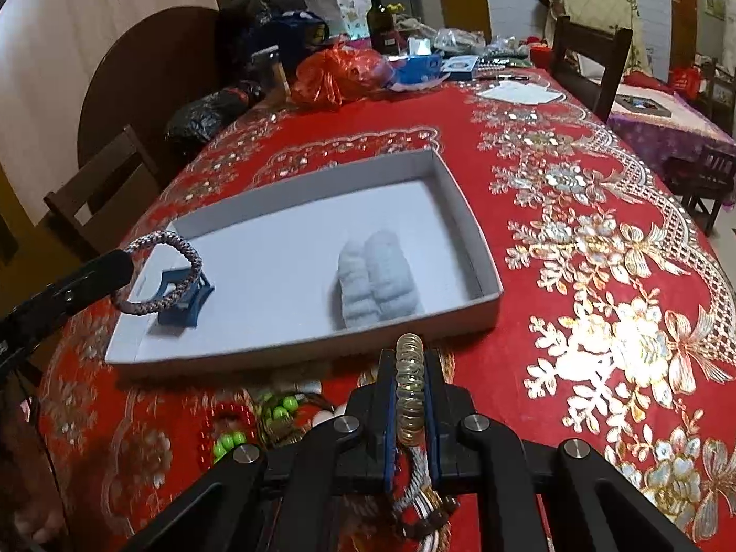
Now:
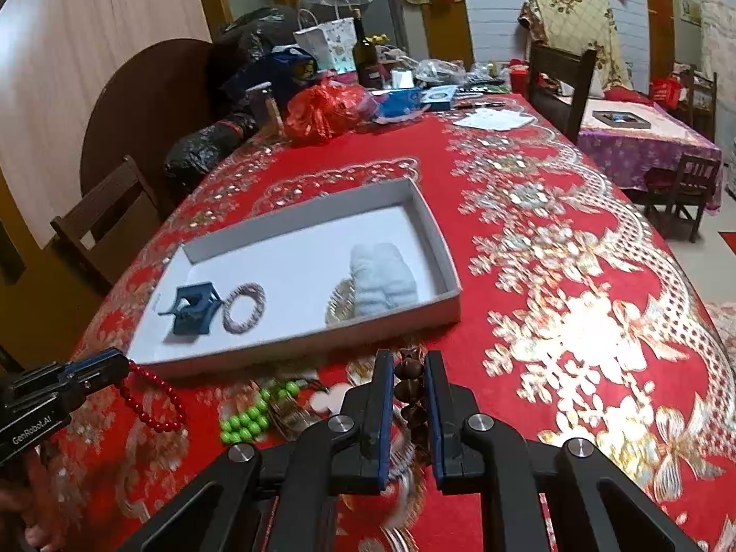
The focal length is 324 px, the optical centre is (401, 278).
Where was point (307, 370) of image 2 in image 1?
[309, 382]
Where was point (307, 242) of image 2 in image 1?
[312, 219]
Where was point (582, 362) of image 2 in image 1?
[632, 383]
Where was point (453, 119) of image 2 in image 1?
[475, 90]
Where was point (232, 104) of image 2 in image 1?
[237, 70]
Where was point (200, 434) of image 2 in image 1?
[184, 450]
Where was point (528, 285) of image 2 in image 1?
[573, 285]
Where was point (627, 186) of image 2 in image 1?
hidden
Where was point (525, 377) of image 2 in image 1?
[571, 400]
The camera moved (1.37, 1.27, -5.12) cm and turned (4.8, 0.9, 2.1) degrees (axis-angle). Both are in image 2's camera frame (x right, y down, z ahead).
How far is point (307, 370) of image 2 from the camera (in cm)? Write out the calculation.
Match in image 1: (309, 382)
Lens distortion: too large to triangulate
Depth by eye ~ 24.5 cm
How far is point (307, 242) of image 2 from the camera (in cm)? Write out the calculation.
Match in image 1: (312, 219)
Lens distortion: small
Corrected for the turn = (312, 219) rotated by (-4.8, -0.9, -2.1) degrees = (306, 250)
Disparity in y = 250 - 242 = 8 px, too small to triangulate
Depth by eye ~ 37.7 cm
